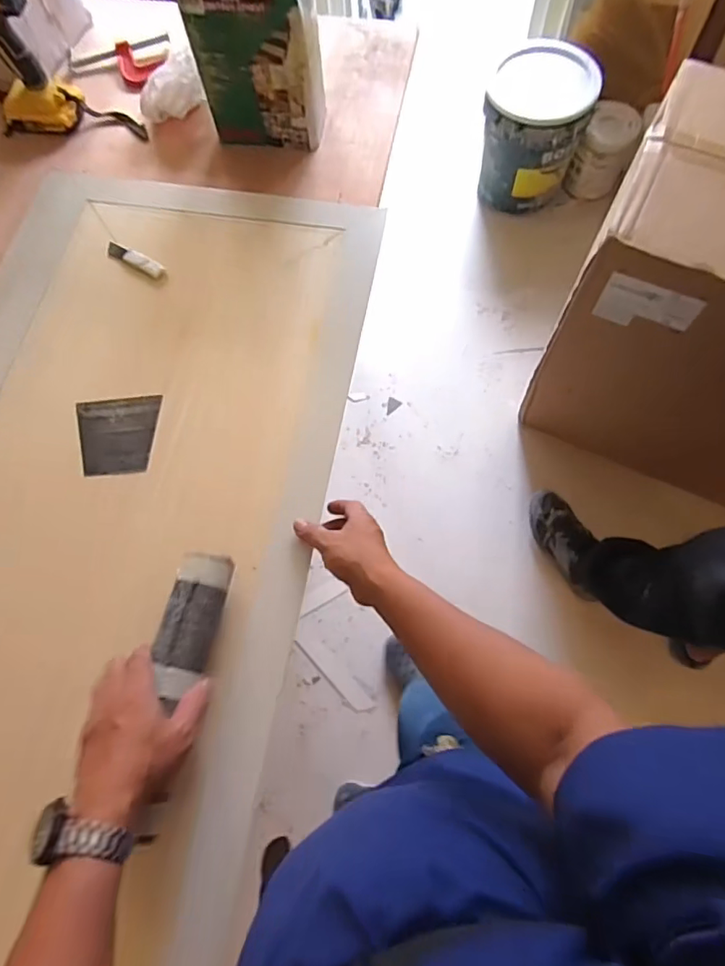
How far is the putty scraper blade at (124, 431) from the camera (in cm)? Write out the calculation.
Opposite edges: (75, 411), (160, 411)
True size ≈ 10.2 cm
Apparent size = 160 - 75 = 85 px
Focal length ≈ 530 px
Depth = focal length × true size / apparent size = 530 × 10.2 / 85 = 63.6 cm
